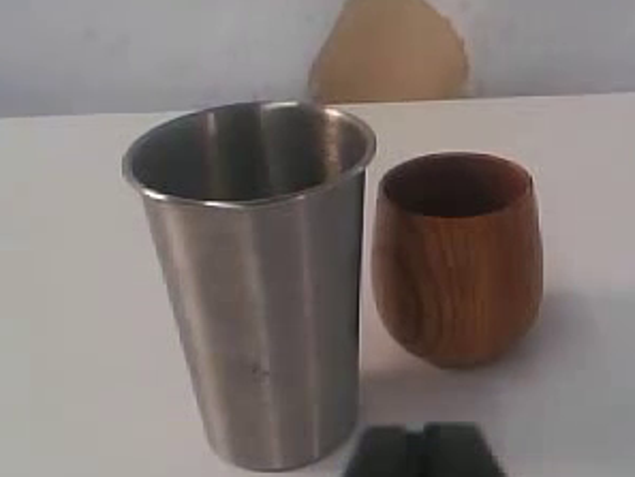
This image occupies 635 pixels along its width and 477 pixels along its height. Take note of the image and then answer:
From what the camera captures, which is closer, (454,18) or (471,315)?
(471,315)

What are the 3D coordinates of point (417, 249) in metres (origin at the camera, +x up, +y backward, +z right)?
(-0.004, -0.431, 0.041)

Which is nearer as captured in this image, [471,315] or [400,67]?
[471,315]

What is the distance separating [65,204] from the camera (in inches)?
24.87

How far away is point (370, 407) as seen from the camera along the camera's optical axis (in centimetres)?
44.4

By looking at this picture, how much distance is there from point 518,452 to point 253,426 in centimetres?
10.4

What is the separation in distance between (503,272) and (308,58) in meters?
0.351

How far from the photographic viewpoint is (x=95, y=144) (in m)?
0.709

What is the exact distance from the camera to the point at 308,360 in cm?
38.5

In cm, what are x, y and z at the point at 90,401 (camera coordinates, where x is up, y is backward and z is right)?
(-6.9, -46.2, -9.6)

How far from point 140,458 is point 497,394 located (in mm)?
148

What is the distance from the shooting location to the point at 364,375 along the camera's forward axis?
0.463 m

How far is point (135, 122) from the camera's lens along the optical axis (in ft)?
2.409

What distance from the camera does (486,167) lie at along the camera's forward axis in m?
0.454

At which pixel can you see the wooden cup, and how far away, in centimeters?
(456, 255), 42.6 centimeters

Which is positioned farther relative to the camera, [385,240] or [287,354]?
[385,240]

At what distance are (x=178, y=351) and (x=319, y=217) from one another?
0.167 m

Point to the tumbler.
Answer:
(257, 285)

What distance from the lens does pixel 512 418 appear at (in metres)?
0.431
